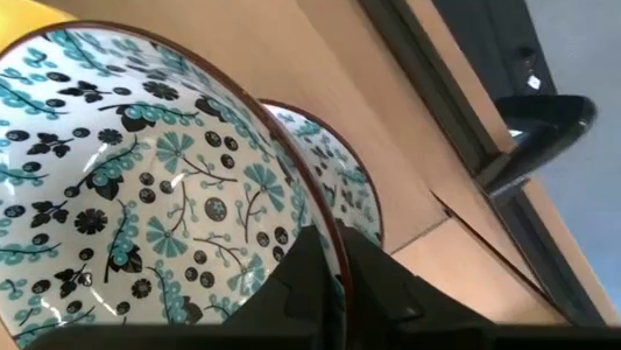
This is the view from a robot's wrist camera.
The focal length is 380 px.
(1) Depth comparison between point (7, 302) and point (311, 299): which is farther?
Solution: point (7, 302)
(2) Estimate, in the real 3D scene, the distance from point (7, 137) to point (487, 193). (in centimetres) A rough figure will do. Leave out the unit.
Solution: 27
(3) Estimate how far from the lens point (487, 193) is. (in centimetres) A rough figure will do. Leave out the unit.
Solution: 27
